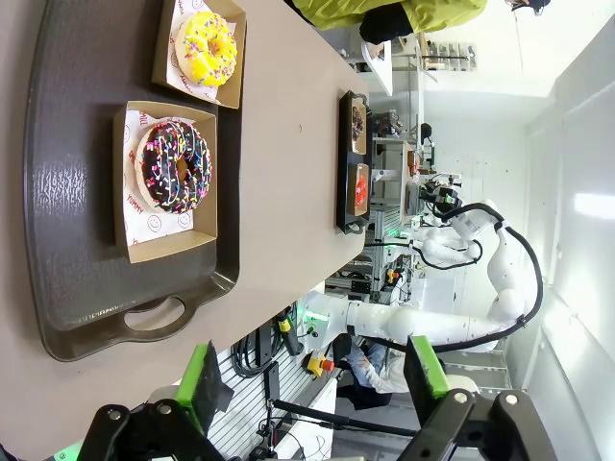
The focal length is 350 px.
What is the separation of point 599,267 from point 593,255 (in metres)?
0.150

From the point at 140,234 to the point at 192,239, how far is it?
66mm

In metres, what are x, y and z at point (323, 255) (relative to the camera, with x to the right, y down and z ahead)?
(0.040, 0.050, 0.846)

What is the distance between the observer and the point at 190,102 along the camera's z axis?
37.7 cm

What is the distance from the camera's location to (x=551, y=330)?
3.053 metres

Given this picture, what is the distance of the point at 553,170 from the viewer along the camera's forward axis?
3272mm

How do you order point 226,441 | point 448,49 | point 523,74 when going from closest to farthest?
point 226,441 < point 523,74 < point 448,49

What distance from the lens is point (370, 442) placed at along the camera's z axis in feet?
9.772

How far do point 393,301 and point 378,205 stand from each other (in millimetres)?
844

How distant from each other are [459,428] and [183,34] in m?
0.391

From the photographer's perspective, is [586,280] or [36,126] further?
[586,280]

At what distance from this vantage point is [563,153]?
294.6 cm

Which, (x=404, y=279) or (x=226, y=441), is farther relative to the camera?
(x=404, y=279)

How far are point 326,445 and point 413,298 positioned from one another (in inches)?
72.21

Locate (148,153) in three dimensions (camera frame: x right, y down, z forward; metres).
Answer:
(-0.146, -0.076, 0.292)

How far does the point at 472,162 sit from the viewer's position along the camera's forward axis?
4233 millimetres

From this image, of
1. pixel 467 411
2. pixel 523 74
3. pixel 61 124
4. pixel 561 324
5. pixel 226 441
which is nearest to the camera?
pixel 467 411

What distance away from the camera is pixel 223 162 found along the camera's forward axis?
1.438ft

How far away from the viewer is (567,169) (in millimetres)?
2867

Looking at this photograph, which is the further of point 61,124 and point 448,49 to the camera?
point 448,49

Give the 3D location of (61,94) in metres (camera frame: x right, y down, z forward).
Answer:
(-0.208, -0.119, 0.225)

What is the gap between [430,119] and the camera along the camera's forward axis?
428.3cm

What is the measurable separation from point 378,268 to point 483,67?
340.2 cm
